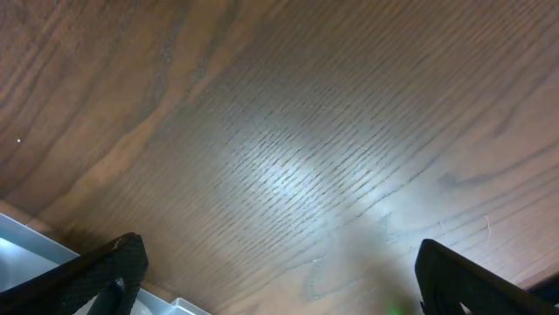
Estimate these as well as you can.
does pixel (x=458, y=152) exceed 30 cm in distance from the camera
no
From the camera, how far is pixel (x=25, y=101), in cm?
18.4 cm
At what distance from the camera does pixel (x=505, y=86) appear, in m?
0.197 m
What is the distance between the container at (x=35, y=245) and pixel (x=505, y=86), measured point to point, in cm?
38.2 cm
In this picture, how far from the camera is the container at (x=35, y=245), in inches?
9.1 in
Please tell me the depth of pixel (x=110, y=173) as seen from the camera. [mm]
211 mm
